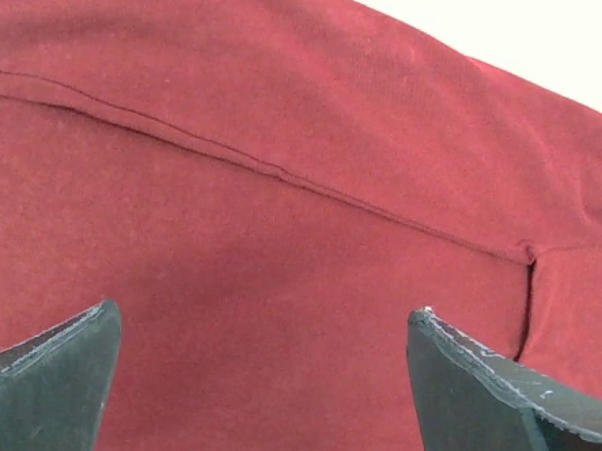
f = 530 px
- For my depth test, please say which of pixel [530, 243] and pixel [33, 409] is the farther object.
- pixel [530, 243]
- How far would I have to move to get from pixel [517, 268] to pixel [352, 323] in a straight line (centimeters)? Spell it out.
- twelve centimetres
- How far apart, point to point, are pixel [33, 409] and pixel [250, 69] (centimeters)? Spell it out.
- twenty-two centimetres
- Estimate the camera's range to pixel [250, 69]. [centimeters] Spell it out.
- twenty-eight centimetres
